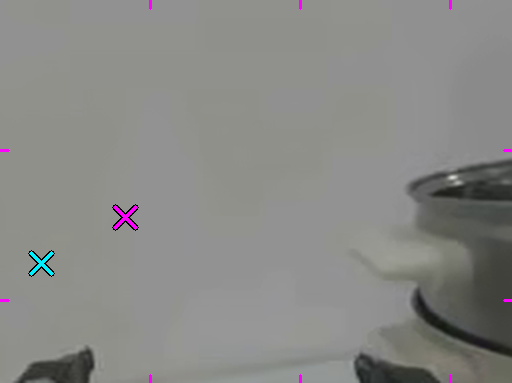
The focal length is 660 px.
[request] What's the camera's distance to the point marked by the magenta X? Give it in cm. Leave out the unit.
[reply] 69.4
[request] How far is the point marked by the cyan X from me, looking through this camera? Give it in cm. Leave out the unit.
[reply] 69.0
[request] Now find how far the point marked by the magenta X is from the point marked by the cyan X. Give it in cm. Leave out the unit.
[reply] 10.4
